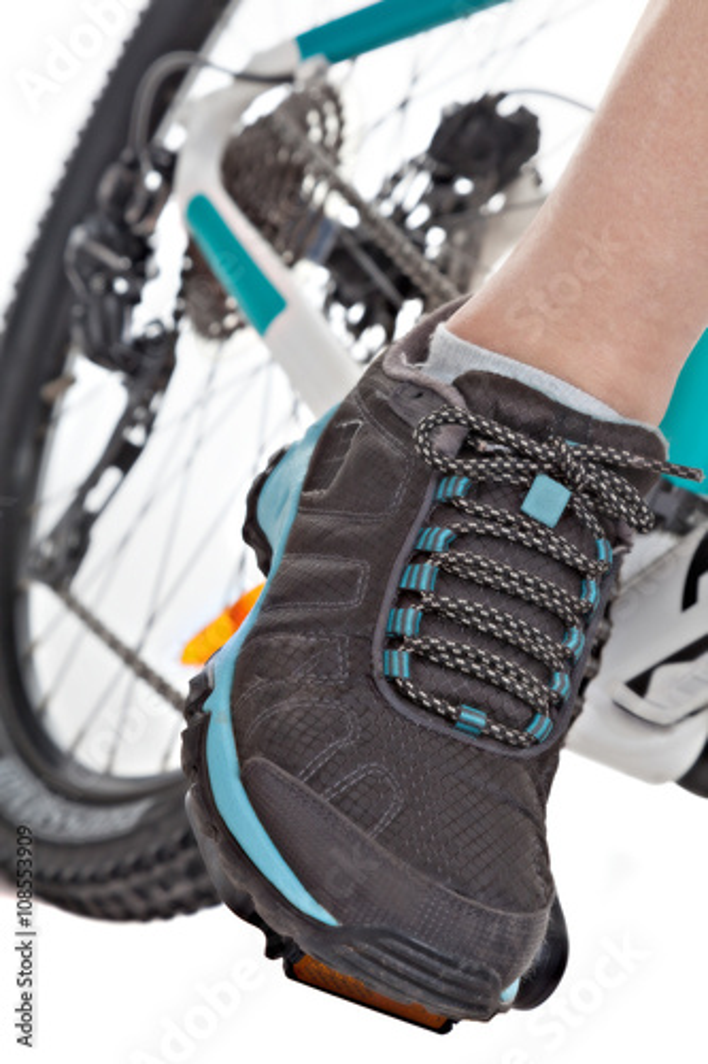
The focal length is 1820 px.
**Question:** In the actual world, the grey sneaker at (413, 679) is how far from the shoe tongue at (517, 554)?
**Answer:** Approximately 5.2 centimeters

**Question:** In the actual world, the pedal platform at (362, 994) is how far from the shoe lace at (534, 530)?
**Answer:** Approximately 15.3 centimeters

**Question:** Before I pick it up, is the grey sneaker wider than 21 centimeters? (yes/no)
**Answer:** No

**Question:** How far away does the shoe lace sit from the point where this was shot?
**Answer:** Approximately 56.9 centimeters

